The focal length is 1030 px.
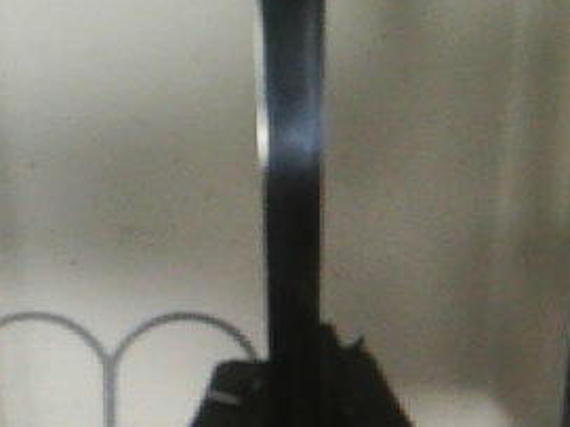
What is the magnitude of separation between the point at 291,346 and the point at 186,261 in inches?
1.76

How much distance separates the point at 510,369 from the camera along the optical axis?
15.2cm

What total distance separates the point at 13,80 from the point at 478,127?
0.207 ft

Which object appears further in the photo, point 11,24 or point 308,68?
point 11,24

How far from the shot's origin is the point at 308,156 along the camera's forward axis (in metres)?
0.096

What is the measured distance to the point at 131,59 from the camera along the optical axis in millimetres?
137

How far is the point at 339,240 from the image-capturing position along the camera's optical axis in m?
0.145

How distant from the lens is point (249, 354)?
15.2 cm

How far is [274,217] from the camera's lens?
0.100 meters

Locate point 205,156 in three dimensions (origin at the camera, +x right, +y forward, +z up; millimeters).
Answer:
(-11, 142, 8)

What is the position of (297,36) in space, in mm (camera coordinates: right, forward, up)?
(1, 90, 16)

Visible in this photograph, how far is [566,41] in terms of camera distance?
13.6cm

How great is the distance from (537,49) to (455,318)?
4.0cm

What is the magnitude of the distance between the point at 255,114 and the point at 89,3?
0.026m

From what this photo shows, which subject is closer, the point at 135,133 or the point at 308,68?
the point at 308,68

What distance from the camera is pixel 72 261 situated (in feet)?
0.482

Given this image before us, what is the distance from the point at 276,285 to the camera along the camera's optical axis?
104 mm

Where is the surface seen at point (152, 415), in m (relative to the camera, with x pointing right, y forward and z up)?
(-0.020, 0.155, -0.030)

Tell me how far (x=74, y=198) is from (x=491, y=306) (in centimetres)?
6.1

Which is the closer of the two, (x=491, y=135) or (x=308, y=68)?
(x=308, y=68)

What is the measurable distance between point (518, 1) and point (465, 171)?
0.079ft
